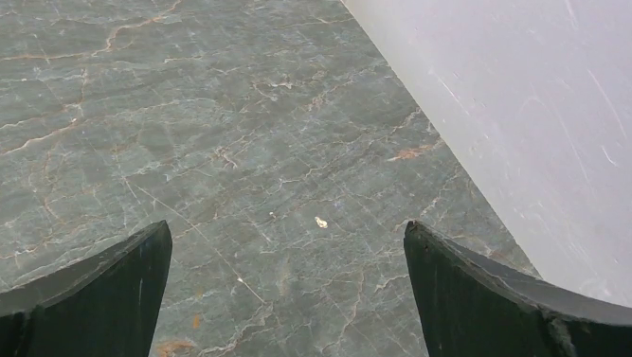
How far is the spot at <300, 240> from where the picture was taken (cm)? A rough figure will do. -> Approximately 27 cm.
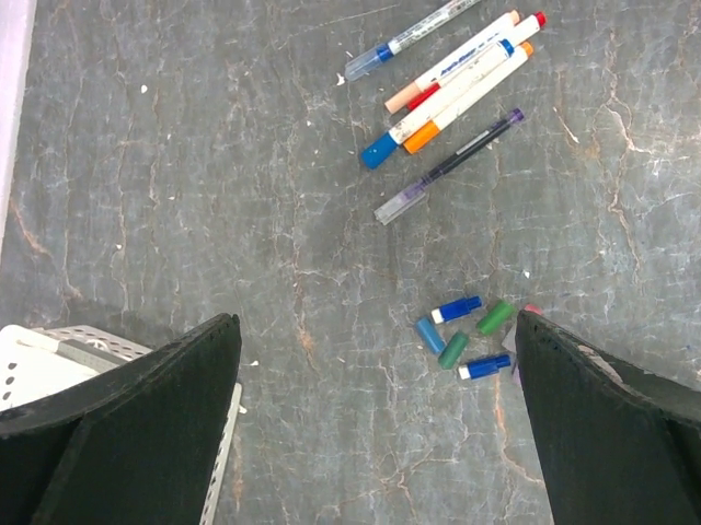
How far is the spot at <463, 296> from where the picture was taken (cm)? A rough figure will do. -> Approximately 39 cm.
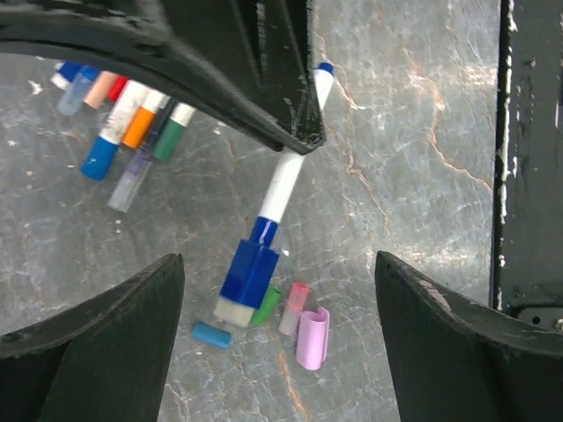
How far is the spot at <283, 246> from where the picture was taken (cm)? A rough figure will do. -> Approximately 31 cm.
